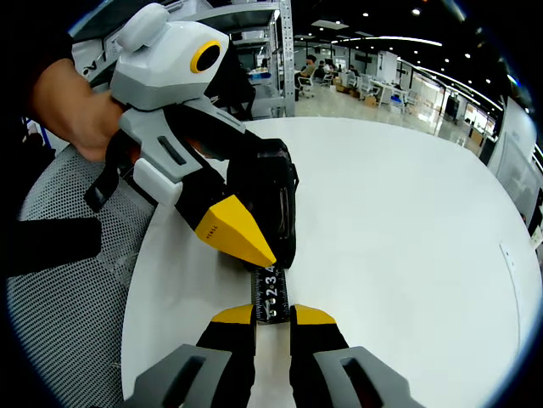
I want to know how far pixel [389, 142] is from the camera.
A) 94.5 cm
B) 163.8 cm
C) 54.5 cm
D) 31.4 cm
D) 31.4 cm
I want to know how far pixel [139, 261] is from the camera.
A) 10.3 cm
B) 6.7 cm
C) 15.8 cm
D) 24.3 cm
C) 15.8 cm
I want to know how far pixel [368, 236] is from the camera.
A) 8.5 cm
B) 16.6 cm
B) 16.6 cm
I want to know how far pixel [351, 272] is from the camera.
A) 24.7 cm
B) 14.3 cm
B) 14.3 cm
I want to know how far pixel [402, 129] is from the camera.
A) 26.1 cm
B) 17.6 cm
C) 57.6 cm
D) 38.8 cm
D) 38.8 cm
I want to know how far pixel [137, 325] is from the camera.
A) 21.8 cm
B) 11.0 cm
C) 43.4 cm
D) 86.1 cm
B) 11.0 cm
